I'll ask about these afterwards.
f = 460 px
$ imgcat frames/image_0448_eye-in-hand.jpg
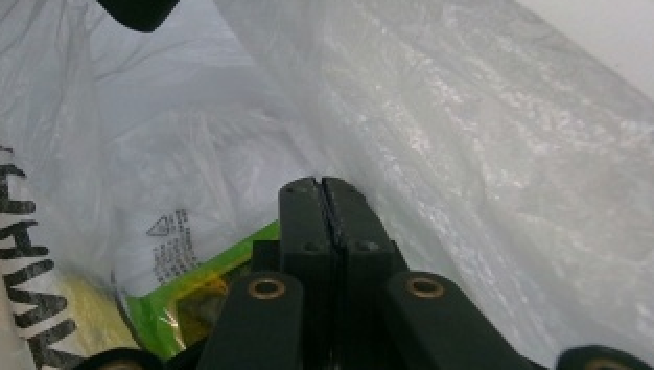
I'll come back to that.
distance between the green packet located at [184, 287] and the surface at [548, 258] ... 0.208 m.
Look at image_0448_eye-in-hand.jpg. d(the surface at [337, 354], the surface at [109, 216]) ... 0.261 m.
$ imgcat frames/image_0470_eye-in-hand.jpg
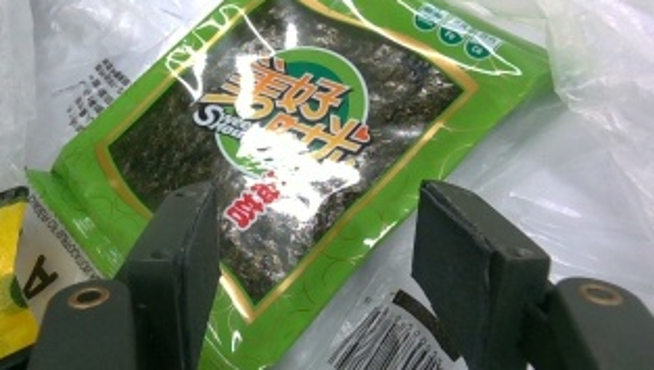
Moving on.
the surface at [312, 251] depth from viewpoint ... 0.125 m.
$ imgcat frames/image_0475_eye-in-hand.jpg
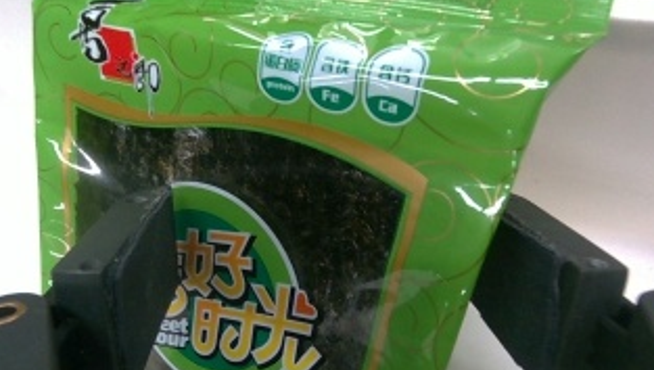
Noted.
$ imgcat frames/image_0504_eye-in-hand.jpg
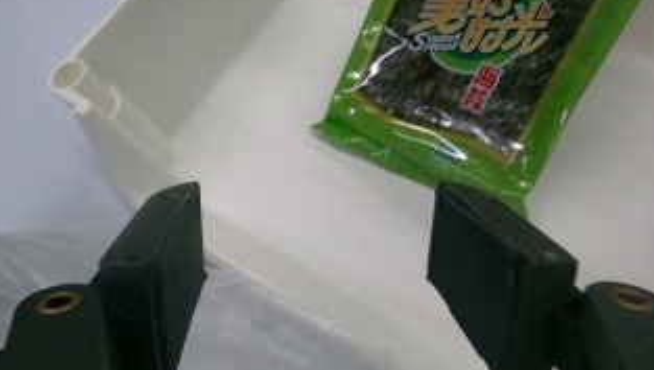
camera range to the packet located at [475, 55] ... 0.207 m.
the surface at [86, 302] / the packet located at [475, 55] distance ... 0.189 m.
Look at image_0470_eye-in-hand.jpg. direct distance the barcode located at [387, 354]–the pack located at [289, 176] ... 0.058 m.
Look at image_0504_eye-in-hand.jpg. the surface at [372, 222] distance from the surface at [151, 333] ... 0.163 m.
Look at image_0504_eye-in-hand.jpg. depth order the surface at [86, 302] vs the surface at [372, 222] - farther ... The surface at [372, 222].
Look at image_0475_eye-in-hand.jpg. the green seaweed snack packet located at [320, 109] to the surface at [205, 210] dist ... 0.028 m.
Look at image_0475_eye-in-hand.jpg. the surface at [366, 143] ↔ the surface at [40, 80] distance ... 0.081 m.
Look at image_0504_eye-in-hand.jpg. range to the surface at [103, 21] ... 0.205 m.
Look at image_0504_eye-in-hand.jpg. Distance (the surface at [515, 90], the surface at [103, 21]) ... 0.185 m.
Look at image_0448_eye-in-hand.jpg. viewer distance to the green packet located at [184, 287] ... 0.268 m.
